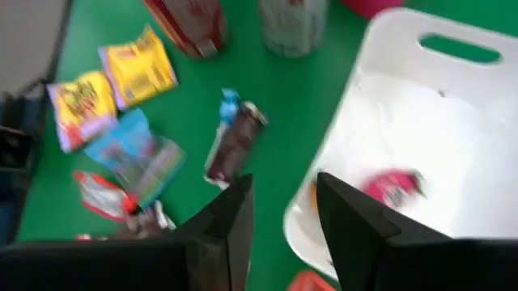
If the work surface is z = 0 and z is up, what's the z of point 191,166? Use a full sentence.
Point 191,166 is 0.0 cm above the work surface.
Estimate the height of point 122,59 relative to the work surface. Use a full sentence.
Relative to the work surface, the height of point 122,59 is 1.5 cm.
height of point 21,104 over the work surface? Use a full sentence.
Relative to the work surface, the height of point 21,104 is 2.4 cm.
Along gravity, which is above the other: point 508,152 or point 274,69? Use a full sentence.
The one that's higher is point 508,152.
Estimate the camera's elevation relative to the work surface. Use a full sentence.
The camera is 26.3 cm above the work surface.
